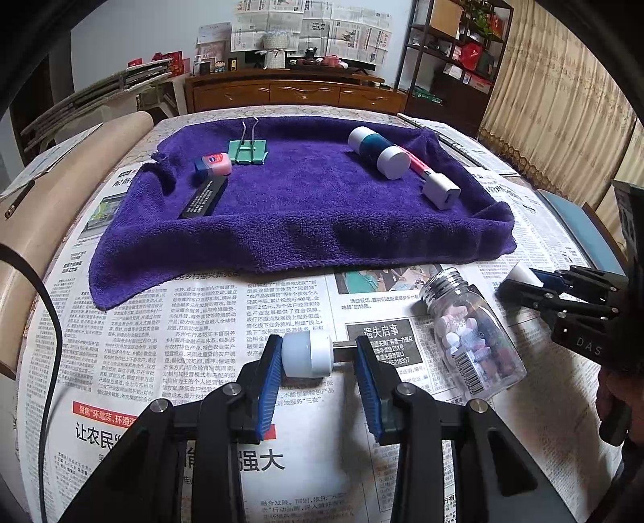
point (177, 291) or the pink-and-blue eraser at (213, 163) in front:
Point (177, 291).
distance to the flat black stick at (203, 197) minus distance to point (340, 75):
-128.2 centimetres.
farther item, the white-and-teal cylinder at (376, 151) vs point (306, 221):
The white-and-teal cylinder at (376, 151).
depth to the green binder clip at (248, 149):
23.1 centimetres.
